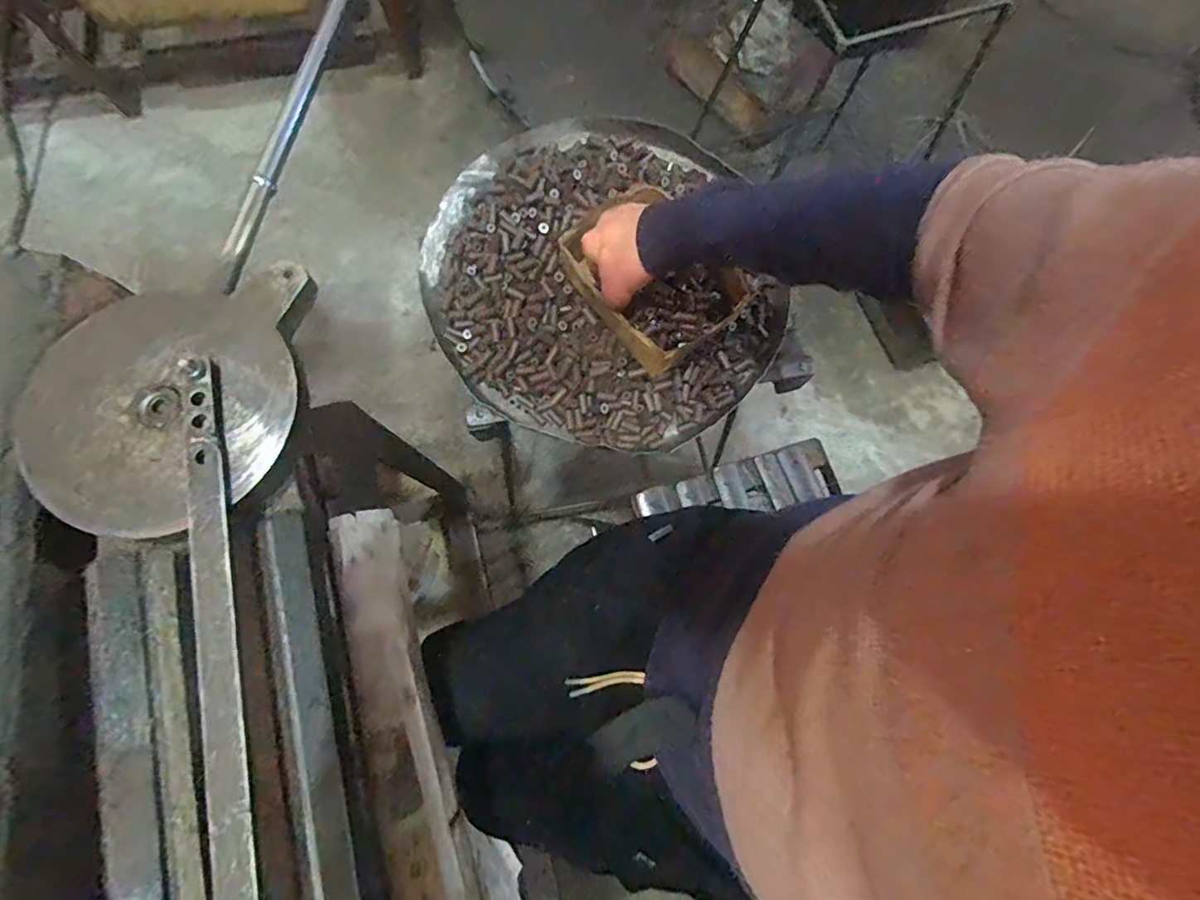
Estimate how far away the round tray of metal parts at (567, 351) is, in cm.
60.6
